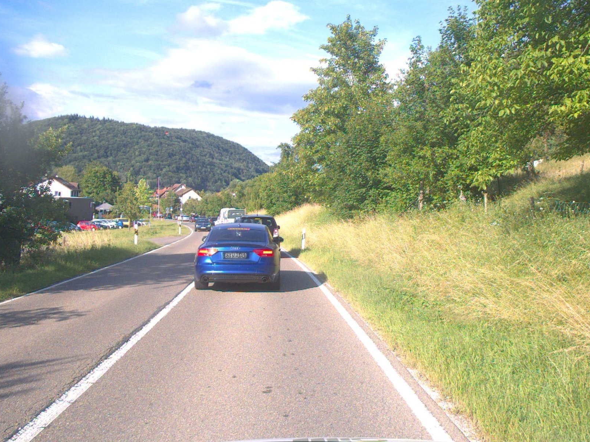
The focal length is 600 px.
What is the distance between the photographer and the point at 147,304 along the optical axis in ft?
34.9

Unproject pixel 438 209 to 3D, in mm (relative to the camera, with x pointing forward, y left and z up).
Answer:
(24779, -6013, 479)

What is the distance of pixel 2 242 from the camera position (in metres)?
16.2

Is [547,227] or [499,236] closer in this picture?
[547,227]

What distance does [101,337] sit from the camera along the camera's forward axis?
7598mm

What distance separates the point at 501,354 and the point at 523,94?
743 centimetres

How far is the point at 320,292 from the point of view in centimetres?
1254

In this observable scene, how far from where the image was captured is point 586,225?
11805 millimetres

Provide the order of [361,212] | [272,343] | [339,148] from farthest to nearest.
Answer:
[339,148]
[361,212]
[272,343]

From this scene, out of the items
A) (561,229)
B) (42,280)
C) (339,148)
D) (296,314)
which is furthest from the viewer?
(339,148)

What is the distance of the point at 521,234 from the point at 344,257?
680 cm

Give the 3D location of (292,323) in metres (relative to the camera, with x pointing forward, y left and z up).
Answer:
(8.75, 0.04, -1.44)

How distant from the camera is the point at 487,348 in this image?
6.67 m

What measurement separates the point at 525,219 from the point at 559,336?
8377 millimetres

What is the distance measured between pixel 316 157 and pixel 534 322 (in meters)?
34.0

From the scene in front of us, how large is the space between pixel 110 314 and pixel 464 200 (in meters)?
13.1

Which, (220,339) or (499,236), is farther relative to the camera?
(499,236)

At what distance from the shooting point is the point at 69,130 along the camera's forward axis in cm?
1718

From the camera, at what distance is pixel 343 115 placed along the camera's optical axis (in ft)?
139

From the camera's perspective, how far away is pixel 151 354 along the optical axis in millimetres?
6767

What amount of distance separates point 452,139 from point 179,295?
50.8 ft

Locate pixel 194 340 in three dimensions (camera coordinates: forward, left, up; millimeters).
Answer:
(7643, 1277, -1450)

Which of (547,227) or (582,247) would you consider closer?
(582,247)
